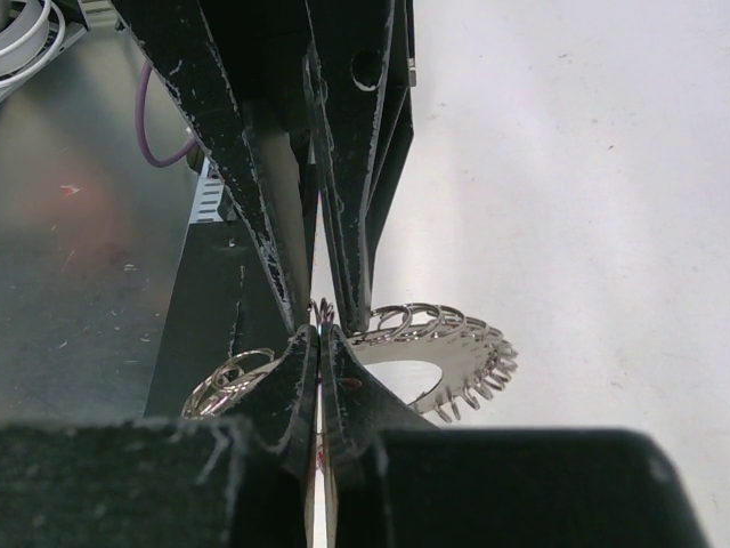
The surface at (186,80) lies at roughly 0.126m from the camera.
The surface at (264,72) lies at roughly 0.140m from the camera.
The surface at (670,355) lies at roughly 0.377m from the camera.
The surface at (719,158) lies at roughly 0.462m from the camera.
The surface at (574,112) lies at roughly 0.505m from the camera.
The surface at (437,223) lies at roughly 0.453m from the camera.
